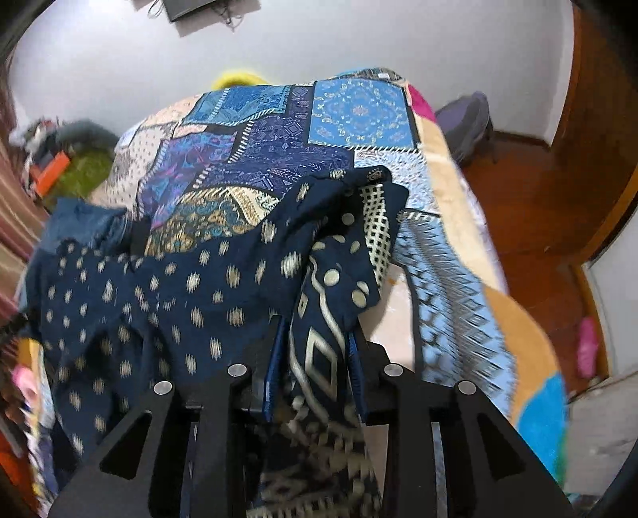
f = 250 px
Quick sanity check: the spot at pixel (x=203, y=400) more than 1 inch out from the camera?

yes

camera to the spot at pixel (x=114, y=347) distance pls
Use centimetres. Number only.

13.1

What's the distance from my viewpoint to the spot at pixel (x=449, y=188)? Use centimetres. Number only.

35.3

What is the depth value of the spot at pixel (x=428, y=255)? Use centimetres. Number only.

22.1

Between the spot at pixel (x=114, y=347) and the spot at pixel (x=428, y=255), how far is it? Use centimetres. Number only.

28.4

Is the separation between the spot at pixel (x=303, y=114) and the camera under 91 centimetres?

yes

